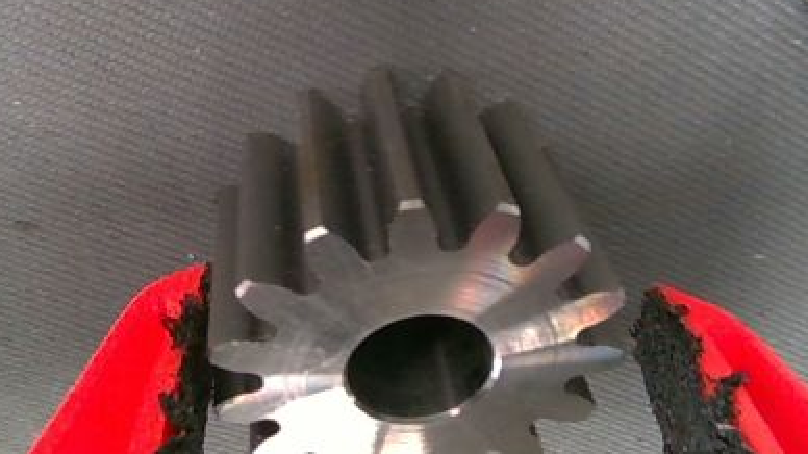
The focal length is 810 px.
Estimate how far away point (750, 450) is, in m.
0.07
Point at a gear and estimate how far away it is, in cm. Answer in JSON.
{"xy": [417, 300], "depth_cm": 7.6}
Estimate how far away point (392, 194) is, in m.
0.07
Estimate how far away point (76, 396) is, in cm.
7.2
